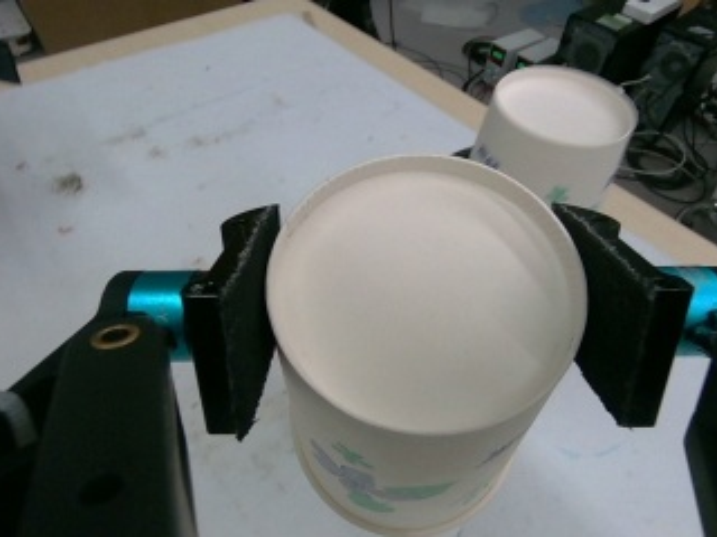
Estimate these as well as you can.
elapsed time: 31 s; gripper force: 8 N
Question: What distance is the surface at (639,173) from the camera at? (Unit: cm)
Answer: Approximately 146.1 centimeters.

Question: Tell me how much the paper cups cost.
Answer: Can't tell from the photo.

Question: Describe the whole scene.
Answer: A black gripper with bright blue parts is positioned around an upside-down paper cup above a white, smudged tabletop. A second upside-down cup stands behind it near the wooden edge of the table. Beyond the table, the floor is cluttered with cables and electronic equipment.

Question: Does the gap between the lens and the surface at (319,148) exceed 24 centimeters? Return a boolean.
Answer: True

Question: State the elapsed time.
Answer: The elapsed time is 31 s.

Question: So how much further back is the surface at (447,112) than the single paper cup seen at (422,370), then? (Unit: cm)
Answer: Approximately 44.5 centimeters.

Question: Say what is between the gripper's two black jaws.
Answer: An upside-down white paper cup with a printed design is between the jaws.

